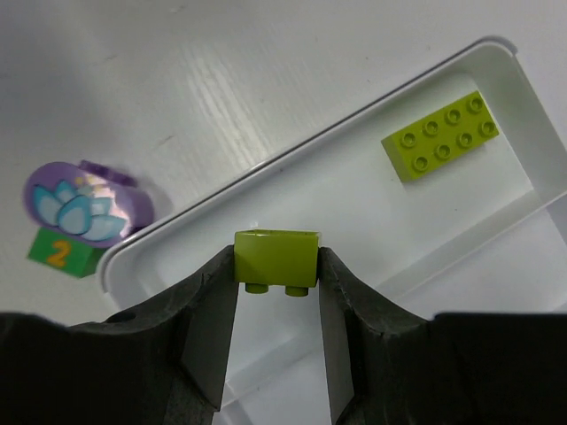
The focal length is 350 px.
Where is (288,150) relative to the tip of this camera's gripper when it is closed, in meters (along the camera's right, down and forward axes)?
(0.004, -0.051, 0.041)

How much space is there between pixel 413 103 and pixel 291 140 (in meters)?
0.086

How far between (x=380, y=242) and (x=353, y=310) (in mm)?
158

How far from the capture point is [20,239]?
21.9 cm

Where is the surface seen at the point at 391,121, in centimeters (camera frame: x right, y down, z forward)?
(6.7, -5.9, 23.2)

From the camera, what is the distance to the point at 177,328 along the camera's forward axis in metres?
0.070

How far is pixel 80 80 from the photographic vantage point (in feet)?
0.729

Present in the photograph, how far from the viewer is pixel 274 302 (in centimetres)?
22.7

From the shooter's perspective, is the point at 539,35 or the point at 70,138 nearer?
the point at 70,138

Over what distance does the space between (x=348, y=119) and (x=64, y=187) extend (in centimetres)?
16.2

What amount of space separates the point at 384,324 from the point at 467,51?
0.193 m

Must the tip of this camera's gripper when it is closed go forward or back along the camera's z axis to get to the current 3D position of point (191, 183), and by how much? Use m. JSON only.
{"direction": "forward", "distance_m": 0.077}

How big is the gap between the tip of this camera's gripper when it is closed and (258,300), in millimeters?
88

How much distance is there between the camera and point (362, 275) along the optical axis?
23.0 centimetres

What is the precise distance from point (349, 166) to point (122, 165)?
0.484 ft

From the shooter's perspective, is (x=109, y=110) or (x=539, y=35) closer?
(x=109, y=110)

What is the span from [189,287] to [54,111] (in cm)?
19.5

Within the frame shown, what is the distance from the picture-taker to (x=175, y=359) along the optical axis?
68 mm

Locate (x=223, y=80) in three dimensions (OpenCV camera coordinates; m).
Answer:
(-0.044, -0.086, 0.228)

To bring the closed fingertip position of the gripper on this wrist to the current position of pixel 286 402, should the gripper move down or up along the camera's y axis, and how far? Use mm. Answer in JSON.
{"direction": "down", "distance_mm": 107}

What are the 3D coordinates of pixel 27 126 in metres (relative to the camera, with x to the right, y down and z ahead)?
(-0.168, -0.054, 0.220)

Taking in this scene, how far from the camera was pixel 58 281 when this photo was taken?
0.221 meters

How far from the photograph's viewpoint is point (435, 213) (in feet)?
0.768

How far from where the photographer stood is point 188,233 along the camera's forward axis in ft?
0.731
